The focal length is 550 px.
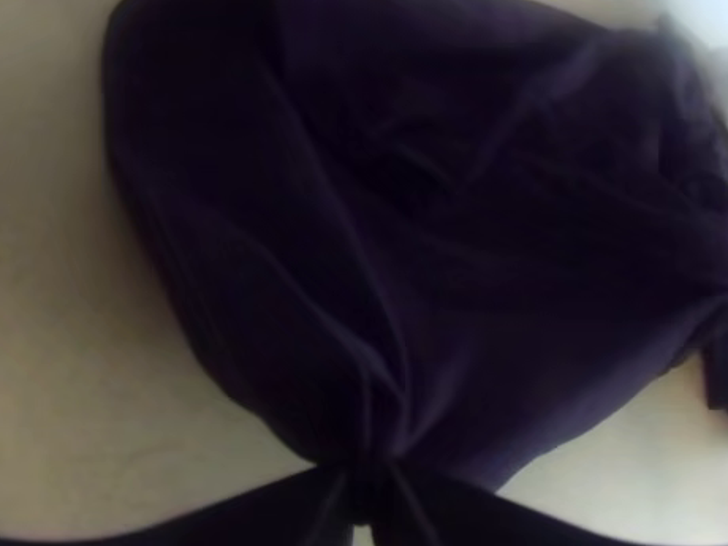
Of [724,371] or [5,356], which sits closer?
[5,356]

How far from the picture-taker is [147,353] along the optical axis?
0.564ft

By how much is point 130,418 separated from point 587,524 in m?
0.218

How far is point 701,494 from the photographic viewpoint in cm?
29.3

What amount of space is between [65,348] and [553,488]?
0.216 meters

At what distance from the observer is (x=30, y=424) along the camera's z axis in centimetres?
14.5

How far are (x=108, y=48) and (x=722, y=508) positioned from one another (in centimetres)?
45.7

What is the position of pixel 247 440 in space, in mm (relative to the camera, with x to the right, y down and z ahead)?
(-40, 57, 178)

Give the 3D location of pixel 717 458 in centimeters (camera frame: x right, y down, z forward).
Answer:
(25.4, 12.6, 31.4)

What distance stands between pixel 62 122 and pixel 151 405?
0.114 m

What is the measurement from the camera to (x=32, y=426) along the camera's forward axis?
0.145 meters

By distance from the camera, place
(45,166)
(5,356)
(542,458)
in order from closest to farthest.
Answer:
(5,356)
(45,166)
(542,458)

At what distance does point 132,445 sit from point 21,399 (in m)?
0.040

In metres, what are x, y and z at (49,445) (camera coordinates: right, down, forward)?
(-0.100, 0.052, 0.146)

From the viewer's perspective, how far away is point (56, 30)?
0.635 feet

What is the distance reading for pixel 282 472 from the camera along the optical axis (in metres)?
0.179

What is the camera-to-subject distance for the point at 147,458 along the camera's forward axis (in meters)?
0.160

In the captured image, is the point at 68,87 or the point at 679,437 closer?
the point at 68,87

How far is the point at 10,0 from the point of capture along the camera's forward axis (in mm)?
187

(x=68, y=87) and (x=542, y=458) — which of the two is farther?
(x=542, y=458)

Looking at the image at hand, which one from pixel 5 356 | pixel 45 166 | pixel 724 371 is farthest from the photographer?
pixel 724 371

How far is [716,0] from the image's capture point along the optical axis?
70.8cm
